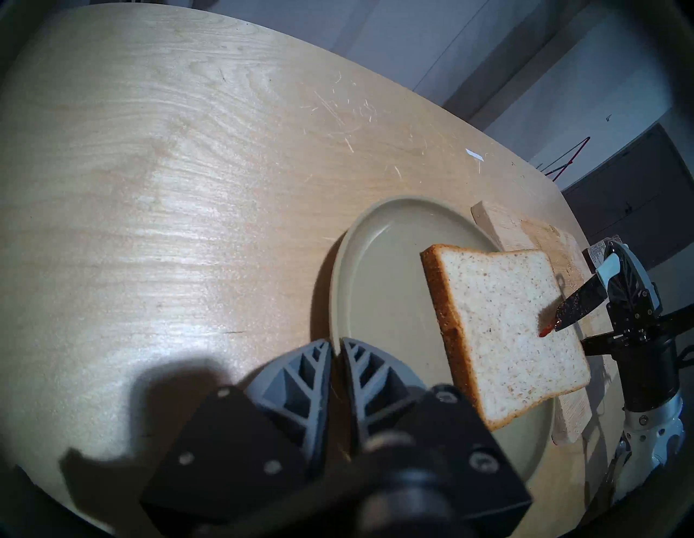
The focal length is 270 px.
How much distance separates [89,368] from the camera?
0.08 meters

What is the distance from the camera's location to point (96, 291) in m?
0.09

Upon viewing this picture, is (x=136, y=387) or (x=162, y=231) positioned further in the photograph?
(x=162, y=231)

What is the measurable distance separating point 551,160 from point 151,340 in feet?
12.73

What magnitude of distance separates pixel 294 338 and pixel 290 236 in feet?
0.19

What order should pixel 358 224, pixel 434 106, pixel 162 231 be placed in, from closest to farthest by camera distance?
pixel 162 231
pixel 358 224
pixel 434 106

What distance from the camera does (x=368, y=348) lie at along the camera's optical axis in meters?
0.10

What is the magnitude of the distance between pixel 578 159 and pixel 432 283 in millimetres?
4104

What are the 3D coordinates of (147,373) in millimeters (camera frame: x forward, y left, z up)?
(91, 75, -41)

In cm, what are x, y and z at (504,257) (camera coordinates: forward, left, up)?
(19.9, -12.8, 0.8)

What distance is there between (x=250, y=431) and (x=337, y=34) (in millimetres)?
1788

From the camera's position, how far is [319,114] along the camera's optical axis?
0.22m

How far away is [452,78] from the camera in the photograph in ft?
5.44

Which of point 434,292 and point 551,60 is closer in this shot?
point 434,292

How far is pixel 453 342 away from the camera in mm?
153

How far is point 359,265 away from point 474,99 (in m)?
2.35

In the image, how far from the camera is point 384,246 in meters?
0.17

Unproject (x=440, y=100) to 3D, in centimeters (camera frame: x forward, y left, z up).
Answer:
(181.9, -73.6, 123.5)

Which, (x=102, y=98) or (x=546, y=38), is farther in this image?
(x=546, y=38)

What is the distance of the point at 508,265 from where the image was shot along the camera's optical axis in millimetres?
197

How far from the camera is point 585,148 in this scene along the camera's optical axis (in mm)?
2571

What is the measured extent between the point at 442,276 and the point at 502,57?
2.26 metres

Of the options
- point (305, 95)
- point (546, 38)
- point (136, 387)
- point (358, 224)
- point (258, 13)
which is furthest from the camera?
point (546, 38)
